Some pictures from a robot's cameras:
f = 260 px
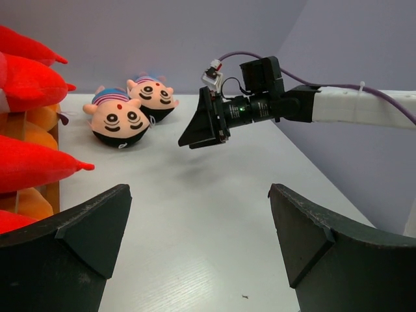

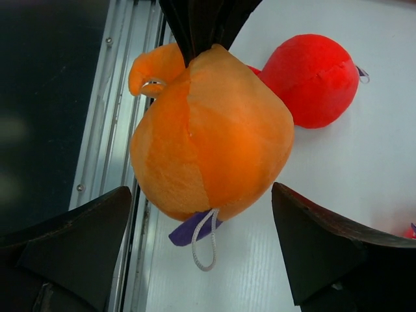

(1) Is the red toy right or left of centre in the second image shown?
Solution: Right.
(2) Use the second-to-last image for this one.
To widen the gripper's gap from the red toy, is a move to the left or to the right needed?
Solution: Right.
